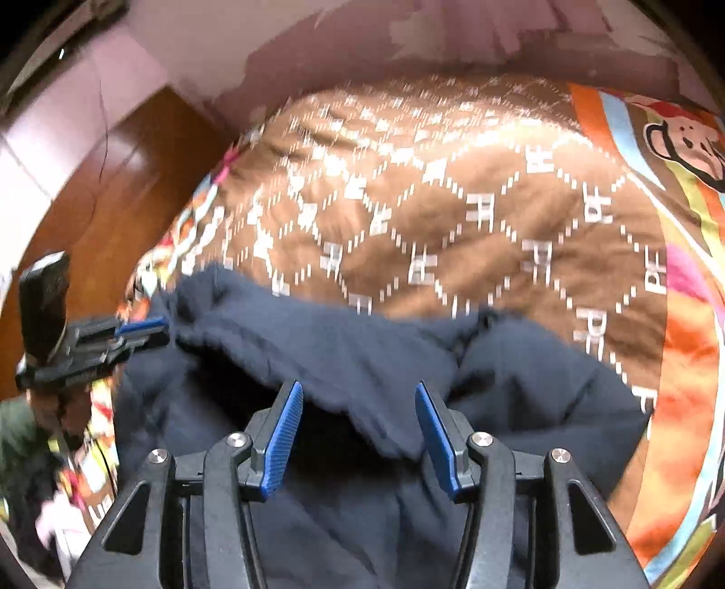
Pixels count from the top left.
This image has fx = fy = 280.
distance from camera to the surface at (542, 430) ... 11.5 cm
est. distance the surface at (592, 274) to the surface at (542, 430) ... 11.6 cm
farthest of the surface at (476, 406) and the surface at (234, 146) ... The surface at (234, 146)
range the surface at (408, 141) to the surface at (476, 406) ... 34.6 cm
